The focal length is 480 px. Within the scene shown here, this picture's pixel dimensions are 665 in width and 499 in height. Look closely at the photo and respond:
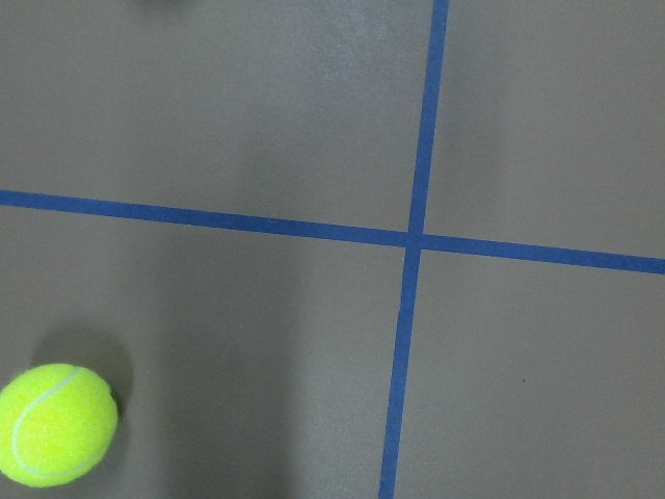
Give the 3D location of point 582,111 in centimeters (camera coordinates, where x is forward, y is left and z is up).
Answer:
(31.4, -16.4, 8.9)

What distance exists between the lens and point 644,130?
314 millimetres

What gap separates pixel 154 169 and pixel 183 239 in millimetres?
50

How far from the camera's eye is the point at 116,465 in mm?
321

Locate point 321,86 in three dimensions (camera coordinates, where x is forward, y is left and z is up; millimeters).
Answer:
(316, 7, 106)

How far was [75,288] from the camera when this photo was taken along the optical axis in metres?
0.32

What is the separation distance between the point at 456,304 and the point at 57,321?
0.27 metres

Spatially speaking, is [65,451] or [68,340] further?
[68,340]

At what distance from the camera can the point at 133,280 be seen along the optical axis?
319 millimetres

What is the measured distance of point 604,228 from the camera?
0.32 metres

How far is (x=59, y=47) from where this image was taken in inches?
12.48

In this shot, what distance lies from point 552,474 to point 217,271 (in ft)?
0.85

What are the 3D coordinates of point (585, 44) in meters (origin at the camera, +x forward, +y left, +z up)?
(0.313, -0.166, 0.134)

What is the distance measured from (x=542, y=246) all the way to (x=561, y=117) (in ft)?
0.28

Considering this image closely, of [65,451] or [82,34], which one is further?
[82,34]

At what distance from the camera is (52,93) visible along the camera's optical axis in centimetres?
31.7

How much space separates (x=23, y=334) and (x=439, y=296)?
279 mm

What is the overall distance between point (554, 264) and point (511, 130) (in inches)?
3.65

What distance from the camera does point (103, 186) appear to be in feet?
1.04

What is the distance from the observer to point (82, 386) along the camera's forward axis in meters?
0.28
